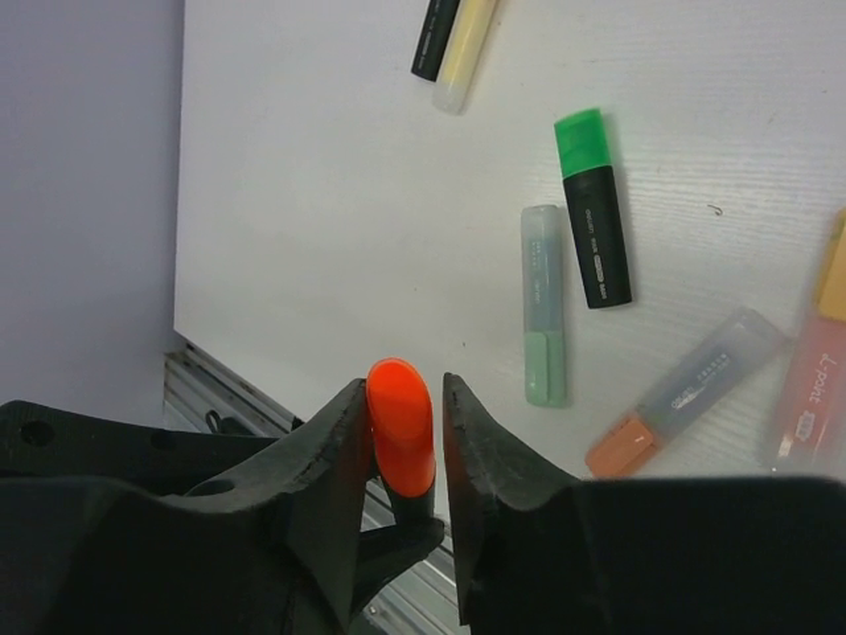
When the green cap at (579, 132) and the orange cap at (398, 393) are compared by distance to the camera, the closer is the orange cap.
The length of the mint pastel pen at (542, 224) is about 11 centimeters.
Side to side, the width of the mint pastel pen at (542, 224) is about 2 centimeters.
